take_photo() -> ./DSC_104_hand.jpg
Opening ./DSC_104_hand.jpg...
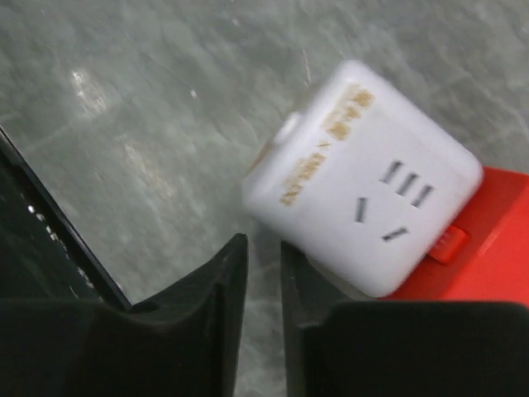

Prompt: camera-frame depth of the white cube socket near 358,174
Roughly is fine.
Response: ~4 inches

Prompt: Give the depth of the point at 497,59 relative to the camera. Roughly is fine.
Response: ~6 inches

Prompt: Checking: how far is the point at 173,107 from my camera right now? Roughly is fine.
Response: ~6 inches

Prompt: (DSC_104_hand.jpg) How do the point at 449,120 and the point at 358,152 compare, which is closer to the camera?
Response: the point at 358,152

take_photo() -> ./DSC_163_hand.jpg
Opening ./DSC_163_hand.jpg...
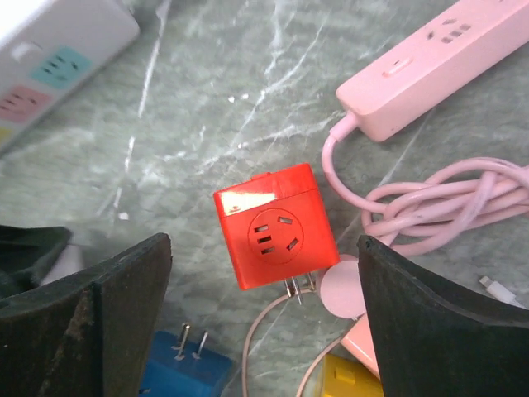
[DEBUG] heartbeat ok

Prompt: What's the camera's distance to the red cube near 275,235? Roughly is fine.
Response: ~8 inches

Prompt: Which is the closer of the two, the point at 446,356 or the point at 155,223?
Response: the point at 446,356

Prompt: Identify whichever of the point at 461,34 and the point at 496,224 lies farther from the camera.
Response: the point at 496,224

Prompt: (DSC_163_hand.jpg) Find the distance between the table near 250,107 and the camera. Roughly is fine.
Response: ~10 inches

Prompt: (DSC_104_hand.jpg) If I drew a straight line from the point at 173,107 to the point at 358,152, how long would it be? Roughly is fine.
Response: ~4 inches

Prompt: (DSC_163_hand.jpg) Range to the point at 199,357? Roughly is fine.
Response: ~10 inches

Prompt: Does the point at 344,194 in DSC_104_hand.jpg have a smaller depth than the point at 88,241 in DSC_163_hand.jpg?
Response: yes

